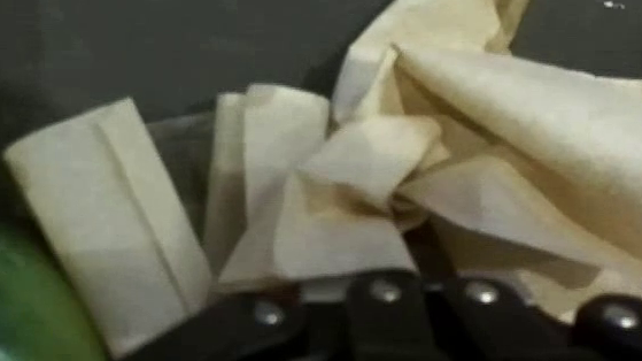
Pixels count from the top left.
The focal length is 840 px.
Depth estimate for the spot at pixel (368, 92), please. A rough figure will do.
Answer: ~17 centimeters
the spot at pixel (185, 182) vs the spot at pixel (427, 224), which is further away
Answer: the spot at pixel (185, 182)
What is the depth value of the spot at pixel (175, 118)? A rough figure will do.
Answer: ~19 centimeters
